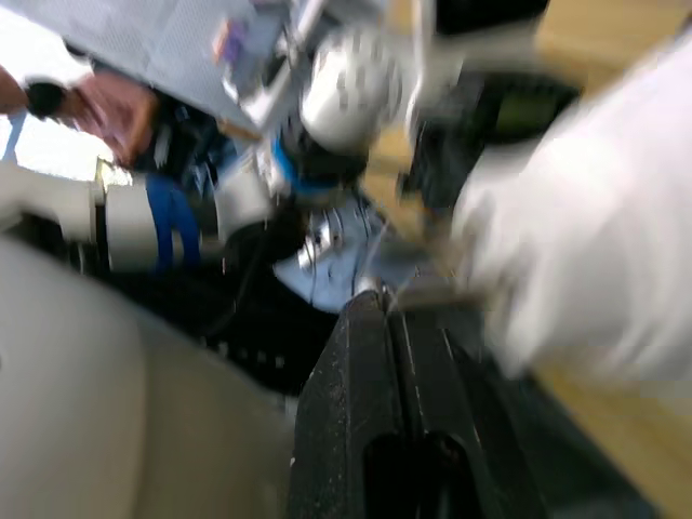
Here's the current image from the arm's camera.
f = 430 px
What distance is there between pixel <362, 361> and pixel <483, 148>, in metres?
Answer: approx. 0.10m
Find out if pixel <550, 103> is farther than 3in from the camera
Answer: yes
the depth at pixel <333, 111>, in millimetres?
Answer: approx. 245mm
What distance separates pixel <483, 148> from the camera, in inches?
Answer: approx. 6in
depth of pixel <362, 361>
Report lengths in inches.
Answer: approx. 3in
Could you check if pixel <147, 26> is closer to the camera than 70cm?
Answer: no
